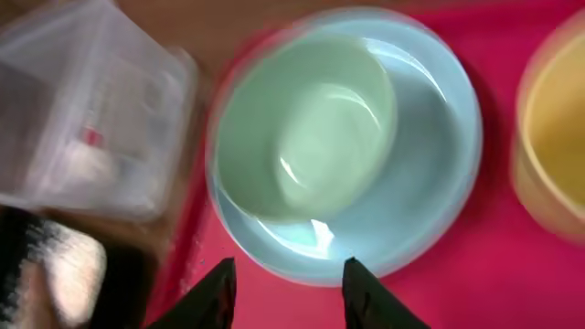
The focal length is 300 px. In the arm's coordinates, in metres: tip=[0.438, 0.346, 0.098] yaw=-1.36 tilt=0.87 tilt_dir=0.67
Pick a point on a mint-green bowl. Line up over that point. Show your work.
Mint-green bowl: at (302, 128)
Going straight down, the gripper lands at: (367, 268)
Error right in the picture ≈ -0.040 m
Error up in the picture ≈ 0.100 m
Picture right, in the arm's axes = (cos(yaw), sin(yaw)) = (cos(-1.36), sin(-1.36)) = (0.209, -0.978)
Picture up, in the arm's axes = (-sin(yaw), cos(yaw)) = (0.978, 0.209)
Move = error right · picture right + error up · picture up = -0.040 · (0.209, -0.978) + 0.100 · (0.978, 0.209) = (0.089, 0.060) m
Goal = tip + move = (0.438, 0.346) + (0.089, 0.060) = (0.527, 0.406) m
Length of the move = √(0.089² + 0.060²) = 0.107 m
Lined up before moving (within 0.02 m)? 0.107 ≥ 0.02, so no
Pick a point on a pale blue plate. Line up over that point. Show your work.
Pale blue plate: at (439, 183)
Going straight down, the gripper lands at: (367, 268)
Error right in the picture ≈ 0.047 m
Error up in the picture ≈ 0.044 m
Picture right, in the arm's axes = (cos(yaw), sin(yaw)) = (cos(-1.36), sin(-1.36)) = (0.209, -0.978)
Picture up, in the arm's axes = (-sin(yaw), cos(yaw)) = (0.978, 0.209)
Move = error right · picture right + error up · picture up = 0.047 · (0.209, -0.978) + 0.044 · (0.978, 0.209) = (0.053, -0.037) m
Goal = tip + move = (0.438, 0.346) + (0.053, -0.037) = (0.491, 0.309) m
Length of the move = √(0.053² + (-0.037)²) = 0.065 m
Lined up before moving (within 0.02 m)? 0.065 ≥ 0.02, so no
